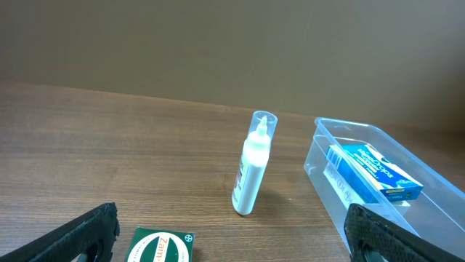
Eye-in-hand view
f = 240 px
To line the green pack up with the gripper, the robot's other arm would have to move it in this image to the right.
To place the green pack at the white bottle, the robot would have to move it horizontally to the right in the image.
If the robot picked up the container @ (430, 215), it would carry it to the white bottle by moving it to the left in the frame.
The container @ (430, 215) is the target; the vertical direction the white bottle needs to travel in the image is down.
Sliding the green pack over to the white bottle would move it in the image in this vertical direction: up.
